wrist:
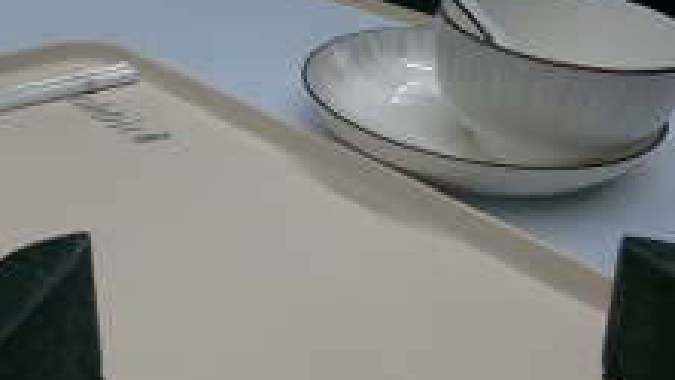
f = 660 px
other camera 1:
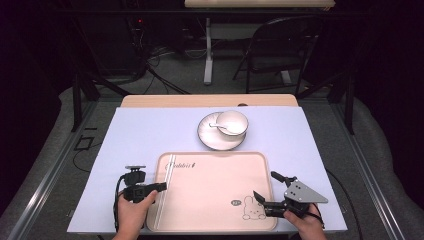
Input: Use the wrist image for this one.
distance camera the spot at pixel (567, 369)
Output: Roughly 21.6 centimeters from the viewpoint.
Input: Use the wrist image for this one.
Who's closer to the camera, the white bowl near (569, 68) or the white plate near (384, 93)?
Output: The white bowl is closest.
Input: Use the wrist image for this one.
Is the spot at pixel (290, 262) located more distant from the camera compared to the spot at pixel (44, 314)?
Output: Yes.
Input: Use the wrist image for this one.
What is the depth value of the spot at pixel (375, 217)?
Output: Estimated at 28.6 centimeters.
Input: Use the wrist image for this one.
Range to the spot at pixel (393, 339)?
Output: That's 22.1 centimeters.
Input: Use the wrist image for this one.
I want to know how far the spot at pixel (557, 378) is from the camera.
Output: It's roughly 21.2 centimeters from the lens.
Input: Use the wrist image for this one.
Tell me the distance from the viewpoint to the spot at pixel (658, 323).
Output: I'd say 9.3 centimeters.
